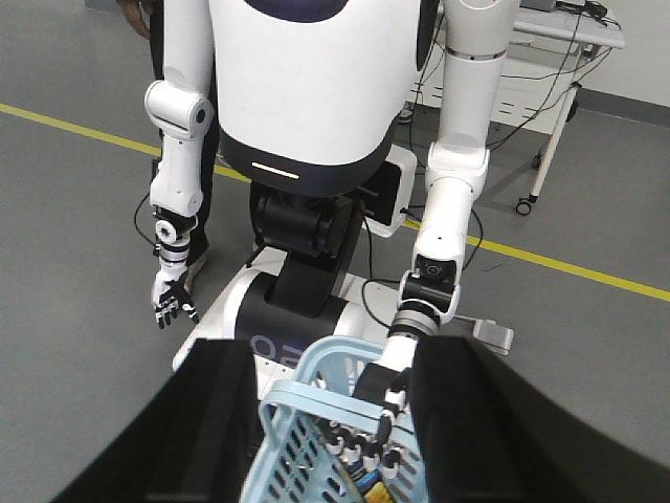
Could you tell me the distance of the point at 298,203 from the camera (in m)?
0.89

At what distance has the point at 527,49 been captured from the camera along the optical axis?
2.09m

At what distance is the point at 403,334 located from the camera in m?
0.65

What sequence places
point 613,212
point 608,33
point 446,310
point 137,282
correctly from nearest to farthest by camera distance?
point 446,310, point 137,282, point 608,33, point 613,212

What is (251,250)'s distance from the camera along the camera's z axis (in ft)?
6.06

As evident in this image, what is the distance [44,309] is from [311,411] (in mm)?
1264

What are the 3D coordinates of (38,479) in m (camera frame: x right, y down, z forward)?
(-0.664, 0.550, 1.155)

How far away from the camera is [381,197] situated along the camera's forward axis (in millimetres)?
1922

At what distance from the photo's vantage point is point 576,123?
9.801 ft

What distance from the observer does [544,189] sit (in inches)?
93.59

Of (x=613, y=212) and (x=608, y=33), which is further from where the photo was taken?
(x=613, y=212)

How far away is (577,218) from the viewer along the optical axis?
2.21 meters

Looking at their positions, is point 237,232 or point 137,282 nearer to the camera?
point 137,282

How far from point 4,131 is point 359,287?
188.2cm

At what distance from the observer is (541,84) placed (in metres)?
2.02

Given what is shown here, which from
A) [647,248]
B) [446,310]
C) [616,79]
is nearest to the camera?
[446,310]

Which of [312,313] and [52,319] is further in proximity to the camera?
[52,319]

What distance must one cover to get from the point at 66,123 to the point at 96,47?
0.97 metres

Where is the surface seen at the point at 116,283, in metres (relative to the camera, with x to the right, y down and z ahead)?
(-0.692, 0.158, 1.639)

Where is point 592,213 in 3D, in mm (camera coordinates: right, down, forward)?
(1115, -89, 2257)

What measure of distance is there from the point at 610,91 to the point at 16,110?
10.534ft

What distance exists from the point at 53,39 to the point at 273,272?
8.851ft

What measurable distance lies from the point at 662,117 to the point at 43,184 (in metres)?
3.29
